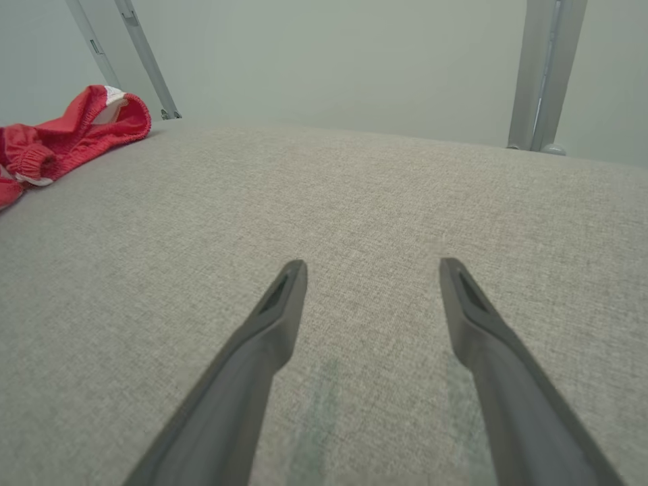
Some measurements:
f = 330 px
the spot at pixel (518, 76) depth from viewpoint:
0.43 meters
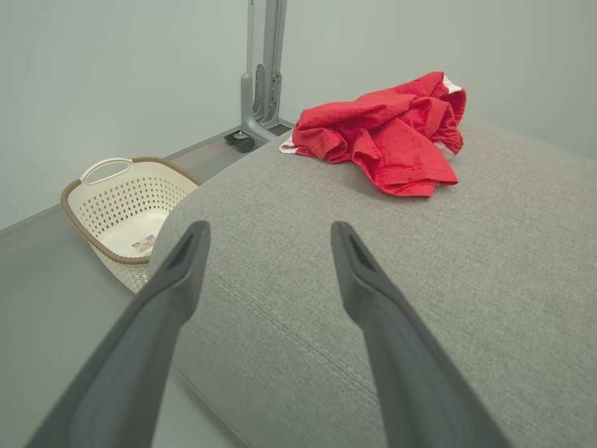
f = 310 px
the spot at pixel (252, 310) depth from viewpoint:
0.21 meters
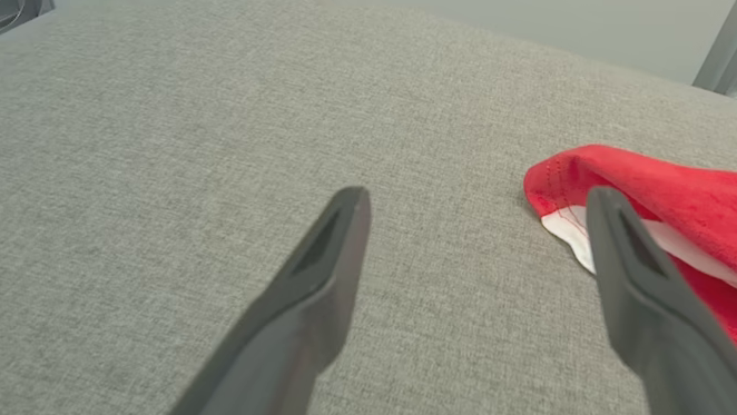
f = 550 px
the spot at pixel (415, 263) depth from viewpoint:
0.20 meters
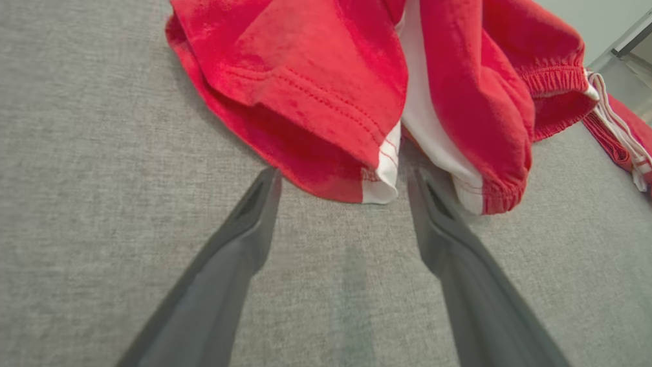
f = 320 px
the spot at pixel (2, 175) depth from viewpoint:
0.09 meters
